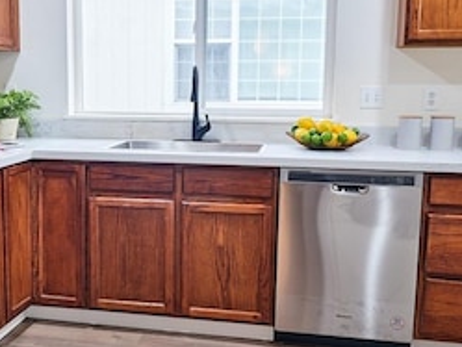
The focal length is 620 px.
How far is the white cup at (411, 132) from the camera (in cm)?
315.0
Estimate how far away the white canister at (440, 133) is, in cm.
308.6
